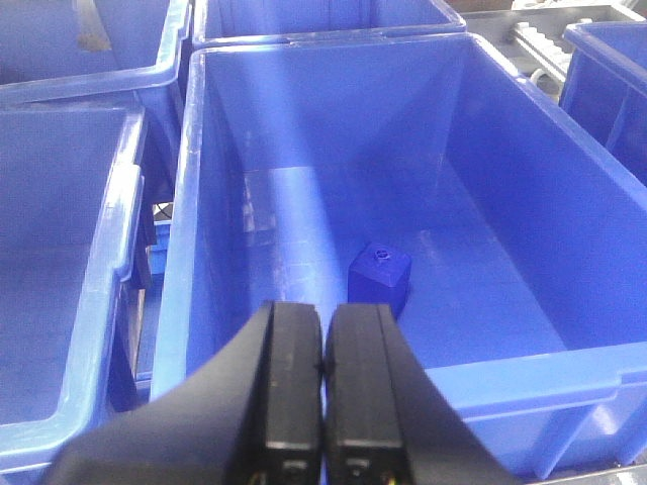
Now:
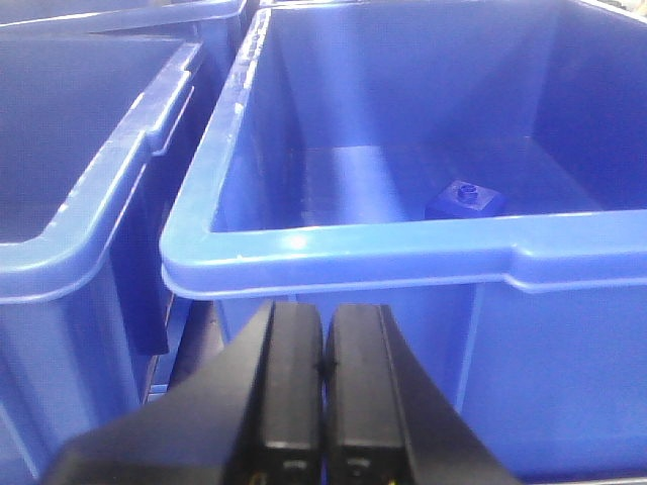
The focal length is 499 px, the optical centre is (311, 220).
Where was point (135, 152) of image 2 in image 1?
[109, 294]
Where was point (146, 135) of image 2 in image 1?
[114, 270]
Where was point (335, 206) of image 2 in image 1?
[274, 241]
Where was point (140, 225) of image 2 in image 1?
[117, 347]
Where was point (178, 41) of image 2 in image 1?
[121, 111]
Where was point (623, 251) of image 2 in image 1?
[461, 403]
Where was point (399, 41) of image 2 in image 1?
[326, 79]
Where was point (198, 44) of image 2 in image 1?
[141, 116]
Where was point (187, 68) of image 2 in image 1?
[136, 161]
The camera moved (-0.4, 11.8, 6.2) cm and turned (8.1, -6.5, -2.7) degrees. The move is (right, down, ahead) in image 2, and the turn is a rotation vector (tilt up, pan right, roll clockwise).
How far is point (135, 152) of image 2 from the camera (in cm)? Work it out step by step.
Same point in image 1: (109, 294)
Lens distortion: small
With the camera's turn undone = (109, 294) rotated by (-8.1, 6.5, 2.7) degrees = (163, 355)
Parallax in y = 355 − 152 = 203 px
Pixels from centre = 355 − 220 = 135 px
Depth = (focal length × move down − pixels from centre × move ahead) / parallax = (499 × 11.8 − 135 × 6.2) / 203 = (5888.2 − 837) / 203 = 5051.2 / 203 = 24.9 cm
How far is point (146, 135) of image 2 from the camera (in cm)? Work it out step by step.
Same point in image 1: (114, 270)
Lens distortion: small
With the camera's turn undone = (114, 270) rotated by (-8.1, 6.5, 2.7) degrees = (170, 332)
Parallax in y = 332 − 135 = 197 px
Pixels from centre = 332 − 220 = 112 px
Depth = (focal length × move down − pixels from centre × move ahead) / parallax = (499 × 11.8 − 112 × 6.2) / 197 = (5888.2 − 694.4) / 197 = 5193.8 / 197 = 26.4 cm
